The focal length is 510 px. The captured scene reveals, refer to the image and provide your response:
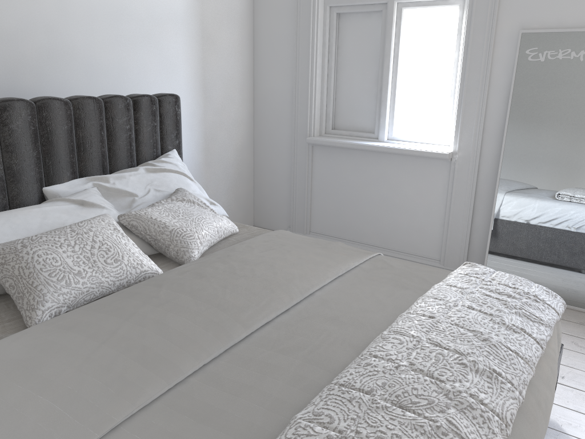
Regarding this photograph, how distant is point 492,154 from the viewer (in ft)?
10.3

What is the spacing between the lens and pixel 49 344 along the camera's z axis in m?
1.37

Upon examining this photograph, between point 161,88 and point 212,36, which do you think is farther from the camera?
point 212,36

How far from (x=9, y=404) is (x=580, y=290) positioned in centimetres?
290

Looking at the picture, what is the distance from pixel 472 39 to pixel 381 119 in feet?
2.61

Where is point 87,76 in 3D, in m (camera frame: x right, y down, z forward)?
(-1.16, -0.80, 2.87)

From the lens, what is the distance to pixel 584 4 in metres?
2.71

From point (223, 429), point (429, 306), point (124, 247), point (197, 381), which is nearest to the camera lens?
point (223, 429)

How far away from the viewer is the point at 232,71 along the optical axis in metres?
3.85

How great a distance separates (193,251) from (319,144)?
1920mm

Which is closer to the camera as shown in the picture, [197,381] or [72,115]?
[197,381]

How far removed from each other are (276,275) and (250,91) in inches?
102

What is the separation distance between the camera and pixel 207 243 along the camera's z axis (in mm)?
2166

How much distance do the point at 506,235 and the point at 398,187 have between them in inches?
31.2

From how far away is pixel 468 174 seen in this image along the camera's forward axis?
3237mm

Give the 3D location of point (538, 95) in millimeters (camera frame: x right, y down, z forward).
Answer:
(1404, -699, 2893)

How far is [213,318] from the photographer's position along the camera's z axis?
1.48 meters

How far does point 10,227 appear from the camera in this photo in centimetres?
191

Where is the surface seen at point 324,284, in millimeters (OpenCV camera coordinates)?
(118, 243, 1850)

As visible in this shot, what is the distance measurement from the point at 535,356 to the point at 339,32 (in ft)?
9.61

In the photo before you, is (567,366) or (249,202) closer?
(567,366)

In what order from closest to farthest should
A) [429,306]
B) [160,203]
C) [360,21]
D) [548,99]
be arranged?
[429,306] < [160,203] < [548,99] < [360,21]

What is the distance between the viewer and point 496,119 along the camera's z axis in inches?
122
